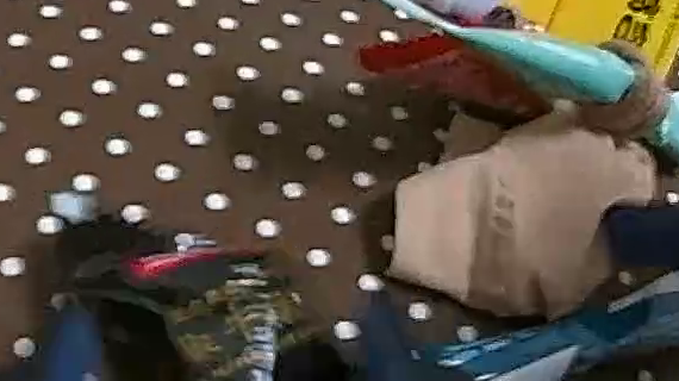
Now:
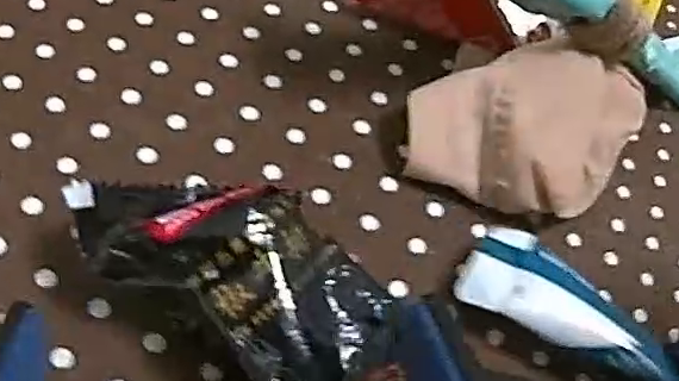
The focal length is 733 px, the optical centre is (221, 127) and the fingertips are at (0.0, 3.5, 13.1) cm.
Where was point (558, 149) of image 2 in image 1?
[559, 251]
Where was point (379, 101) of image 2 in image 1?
[362, 184]
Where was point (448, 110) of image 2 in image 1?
[441, 204]
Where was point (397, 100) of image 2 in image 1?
[383, 184]
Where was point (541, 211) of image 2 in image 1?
[536, 314]
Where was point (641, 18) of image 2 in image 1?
[658, 92]
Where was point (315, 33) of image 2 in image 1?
[293, 101]
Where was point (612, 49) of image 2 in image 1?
[625, 128]
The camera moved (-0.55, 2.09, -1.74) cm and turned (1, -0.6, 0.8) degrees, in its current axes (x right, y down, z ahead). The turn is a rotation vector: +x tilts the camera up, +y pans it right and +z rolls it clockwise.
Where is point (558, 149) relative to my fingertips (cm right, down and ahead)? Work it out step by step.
Same point in image 1: (559, 251)
Lens distortion: large, but it has little effect on this depth
Without the rotation = (559, 251) rotated by (-1, 0.6, -0.8) degrees = (571, 260)
Shift in y = 260 - 149 = 111 px
Pixels from centre = 260 - 127 = 133 px
Depth = (focal length * move down - pixels from centre * move ahead) / shift = (733 * 2.09 - 133 * (-1.74)) / 111 = (1531.97 - (-231.42)) / 111 = 1763.39 / 111 = 15.9 cm
Right of the camera: about 7.9 cm
Down from the camera: about 0.5 cm
Offset = (right, down, depth) - fingertips = (7.9, 0.5, 15.9) - (0.0, 3.5, 13.1) = (7.9, -3.0, 2.8) cm
Would the fingertips close on that exact spot? no
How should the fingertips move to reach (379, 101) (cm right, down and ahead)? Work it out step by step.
Same point in image 1: (362, 184)
Lens distortion: small
Without the rotation = (362, 184) rotated by (-1, 0.6, -0.8) degrees = (371, 195)
Shift in y = 195 - 101 = 94 px
Pixels from centre = 195 - 127 = 68 px
Depth = (focal length * move down - pixels from centre * move ahead) / shift = (733 * 2.09 - 68 * (-1.74)) / 94 = (1531.97 - (-118.32)) / 94 = 1650.29 / 94 = 17.6 cm
Right of the camera = (x - centre x) * depth / focal length = (379 - 221) * 17.6 / 733 = 3.8 cm
Down from the camera = (y - centre y) * depth / focal length = (101 - 127) * 17.6 / 733 = -0.6 cm
Offset = (right, down, depth) - fingertips = (3.8, -0.6, 17.6) - (0.0, 3.5, 13.1) = (3.8, -4.1, 4.5) cm
Would the fingertips close on that exact spot? no
